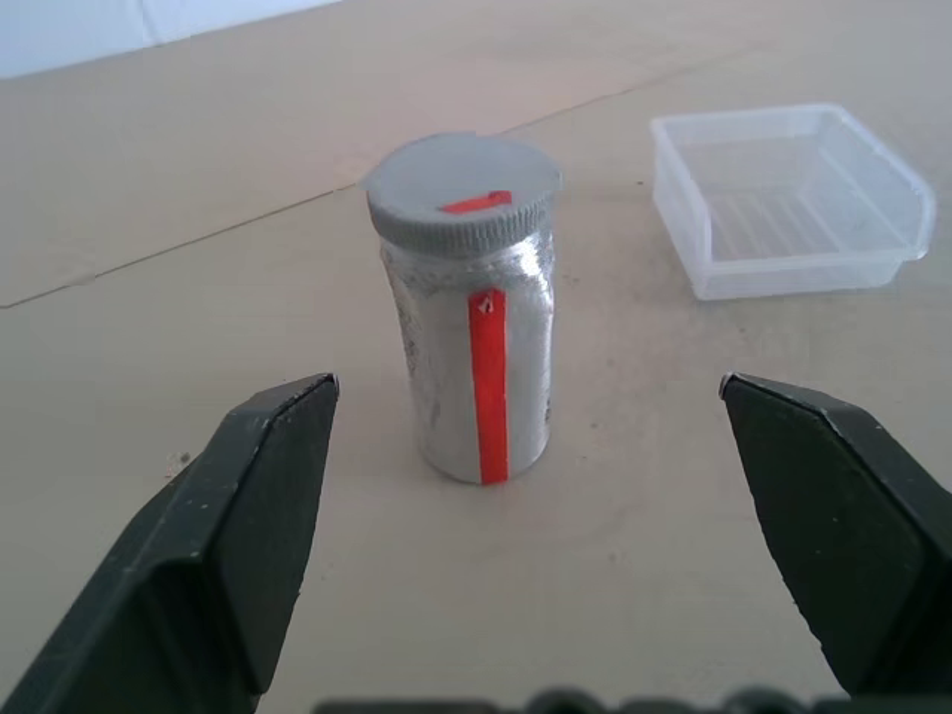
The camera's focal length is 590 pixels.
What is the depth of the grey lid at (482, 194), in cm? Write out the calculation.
Physical span ≈ 4.6 cm
Edge pixels: (368, 194), (554, 194)
Span in pixels = 554 - 368 = 186 px
Distance = focal length × physical span / span in pixels = 590 × 4.6 / 186 = 14.6 cm
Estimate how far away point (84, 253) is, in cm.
33.5
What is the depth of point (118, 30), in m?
0.590
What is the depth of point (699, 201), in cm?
24.4
